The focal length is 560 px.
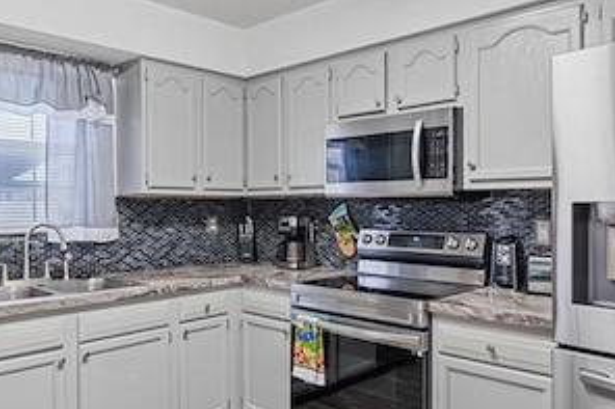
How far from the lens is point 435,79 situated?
2.79 m

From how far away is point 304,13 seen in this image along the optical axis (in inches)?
135

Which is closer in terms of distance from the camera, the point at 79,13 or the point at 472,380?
the point at 472,380

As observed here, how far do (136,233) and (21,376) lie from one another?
4.25ft

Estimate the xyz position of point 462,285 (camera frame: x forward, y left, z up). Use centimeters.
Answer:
(286, -78, -41)

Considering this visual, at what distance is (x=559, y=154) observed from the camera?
1.83m

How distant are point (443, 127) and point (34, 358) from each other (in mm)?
2143

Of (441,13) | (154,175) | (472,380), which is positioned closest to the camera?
(472,380)

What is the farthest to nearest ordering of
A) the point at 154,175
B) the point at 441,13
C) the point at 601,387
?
the point at 154,175, the point at 441,13, the point at 601,387

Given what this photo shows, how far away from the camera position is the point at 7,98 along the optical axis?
2.93m

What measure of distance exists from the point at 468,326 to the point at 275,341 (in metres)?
1.21

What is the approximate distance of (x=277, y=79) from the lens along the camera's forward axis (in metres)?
3.60

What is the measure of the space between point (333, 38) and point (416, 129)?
88cm

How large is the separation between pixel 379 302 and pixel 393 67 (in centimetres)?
125

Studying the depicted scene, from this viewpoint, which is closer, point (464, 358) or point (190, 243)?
point (464, 358)

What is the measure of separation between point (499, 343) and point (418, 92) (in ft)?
4.27

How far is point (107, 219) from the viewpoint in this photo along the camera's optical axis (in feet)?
11.0

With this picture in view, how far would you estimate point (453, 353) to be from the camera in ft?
7.77

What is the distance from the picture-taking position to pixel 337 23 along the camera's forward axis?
3219 mm

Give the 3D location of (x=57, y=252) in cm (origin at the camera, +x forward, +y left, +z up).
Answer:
(316, 144, -27)

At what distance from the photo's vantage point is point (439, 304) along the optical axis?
2.39 meters

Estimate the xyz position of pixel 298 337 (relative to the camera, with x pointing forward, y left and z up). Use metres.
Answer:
(2.88, 0.05, -0.68)
